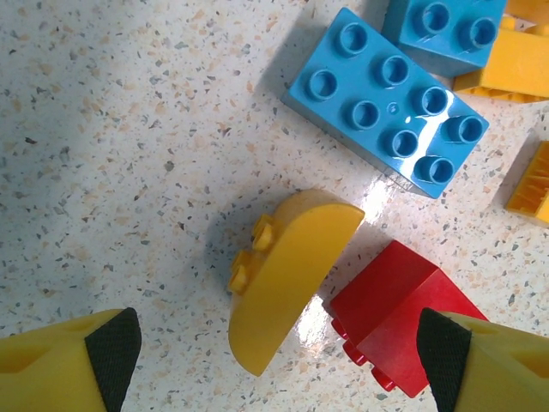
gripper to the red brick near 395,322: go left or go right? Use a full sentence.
Measured against the claw, the red brick near 395,322 lies right.
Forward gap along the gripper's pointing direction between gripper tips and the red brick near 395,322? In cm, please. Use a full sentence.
The fingertips would draw level with the red brick near 395,322 after a forward move of 1.6 centimetres.
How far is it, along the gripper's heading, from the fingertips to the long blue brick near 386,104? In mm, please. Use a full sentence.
Along the gripper's pointing direction, the long blue brick near 386,104 lies ahead of the fingertips by 44 millimetres.
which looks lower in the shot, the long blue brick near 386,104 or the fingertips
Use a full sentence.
The fingertips are lower in the shot.
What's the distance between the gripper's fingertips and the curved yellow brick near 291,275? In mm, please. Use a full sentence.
The curved yellow brick near 291,275 is located 16 millimetres from the end effector's fingertips.
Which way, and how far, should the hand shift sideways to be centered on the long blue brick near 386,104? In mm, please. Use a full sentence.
The left/right gap between the gripper fingers and the long blue brick near 386,104 measures 34 millimetres to the right.
